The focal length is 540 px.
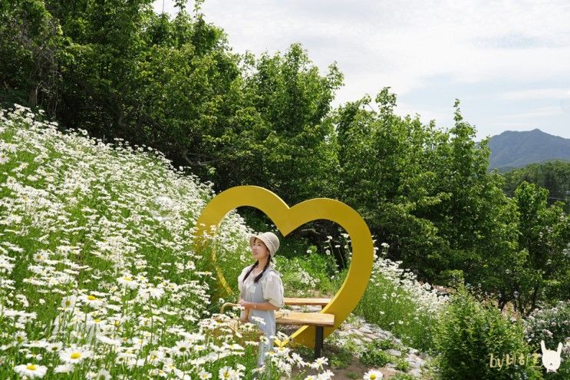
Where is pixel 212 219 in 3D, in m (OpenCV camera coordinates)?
(-1.13, 0.47, 8.38)

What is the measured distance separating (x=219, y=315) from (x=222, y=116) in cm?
1513

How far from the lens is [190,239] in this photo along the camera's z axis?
8055 millimetres

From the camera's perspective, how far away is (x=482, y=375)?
6387 millimetres

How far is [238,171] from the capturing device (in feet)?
63.1

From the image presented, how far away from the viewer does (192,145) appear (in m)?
19.2

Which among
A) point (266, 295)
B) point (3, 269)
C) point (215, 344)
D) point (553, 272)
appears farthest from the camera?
point (553, 272)

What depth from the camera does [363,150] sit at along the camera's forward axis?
64.7ft

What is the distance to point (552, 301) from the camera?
25172 millimetres

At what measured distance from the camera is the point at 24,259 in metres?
4.41

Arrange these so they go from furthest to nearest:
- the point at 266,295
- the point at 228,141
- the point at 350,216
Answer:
the point at 228,141
the point at 350,216
the point at 266,295

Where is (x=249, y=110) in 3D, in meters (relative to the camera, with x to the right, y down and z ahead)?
(-1.27, -2.87, 19.39)

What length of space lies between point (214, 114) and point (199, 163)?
202 centimetres

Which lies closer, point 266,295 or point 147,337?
point 147,337

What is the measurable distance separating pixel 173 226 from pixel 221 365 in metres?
3.97

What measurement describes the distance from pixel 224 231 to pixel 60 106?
1056cm

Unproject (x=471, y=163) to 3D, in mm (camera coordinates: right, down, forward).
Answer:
(7766, -1119, 22438)

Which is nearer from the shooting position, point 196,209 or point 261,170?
point 196,209

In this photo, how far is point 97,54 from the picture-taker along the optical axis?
16.3 metres

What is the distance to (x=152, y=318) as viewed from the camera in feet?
10.5

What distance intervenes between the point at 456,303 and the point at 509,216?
1959 centimetres

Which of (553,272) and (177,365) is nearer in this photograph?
(177,365)

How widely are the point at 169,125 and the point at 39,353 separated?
15.1 metres
